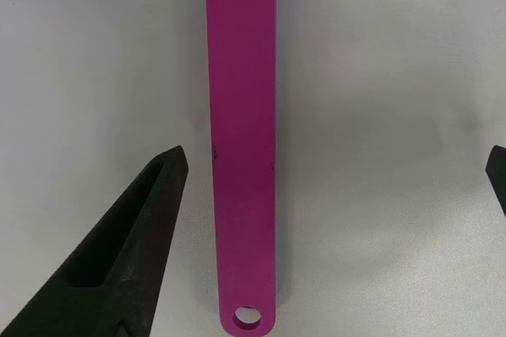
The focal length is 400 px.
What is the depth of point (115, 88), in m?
0.133
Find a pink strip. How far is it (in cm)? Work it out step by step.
Location: (240, 2)
Edges: (212, 148), (274, 146)
Apparent size = sqrt((274 - 212)^2 + (148 - 146)^2) = 62 px
True size ≈ 1.8 cm
Depth = focal length * true size / apparent size = 400 * 1.8 / 62 = 11.6 cm
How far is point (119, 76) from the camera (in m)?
0.132
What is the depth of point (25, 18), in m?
0.127
